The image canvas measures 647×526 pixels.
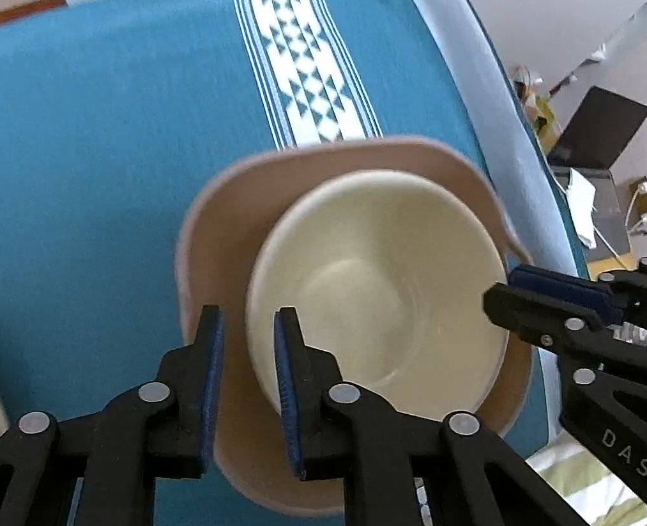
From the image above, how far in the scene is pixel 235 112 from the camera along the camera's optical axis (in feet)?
0.807

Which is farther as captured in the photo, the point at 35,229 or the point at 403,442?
the point at 35,229

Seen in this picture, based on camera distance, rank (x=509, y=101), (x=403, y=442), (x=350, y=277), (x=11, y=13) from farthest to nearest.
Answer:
1. (x=11, y=13)
2. (x=509, y=101)
3. (x=350, y=277)
4. (x=403, y=442)

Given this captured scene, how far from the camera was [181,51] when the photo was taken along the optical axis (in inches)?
9.27

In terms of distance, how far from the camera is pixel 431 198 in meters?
0.157

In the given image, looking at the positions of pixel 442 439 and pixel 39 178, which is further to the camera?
pixel 39 178

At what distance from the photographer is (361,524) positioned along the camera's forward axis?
0.167 ft

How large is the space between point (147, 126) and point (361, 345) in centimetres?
18.9

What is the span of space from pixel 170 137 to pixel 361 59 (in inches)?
6.25

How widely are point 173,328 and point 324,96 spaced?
0.619 feet

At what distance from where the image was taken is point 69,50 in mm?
208

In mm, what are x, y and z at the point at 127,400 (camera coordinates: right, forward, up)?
(-39, 70, -29)

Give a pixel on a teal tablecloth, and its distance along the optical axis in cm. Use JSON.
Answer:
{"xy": [45, 160], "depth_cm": 20.1}

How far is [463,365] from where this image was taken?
16.3 centimetres

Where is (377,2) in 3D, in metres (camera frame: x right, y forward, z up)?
(0.056, 0.279, 0.216)

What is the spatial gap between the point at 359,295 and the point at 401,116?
0.548ft

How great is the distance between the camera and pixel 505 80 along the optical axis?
0.227 meters

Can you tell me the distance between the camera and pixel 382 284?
0.583 ft
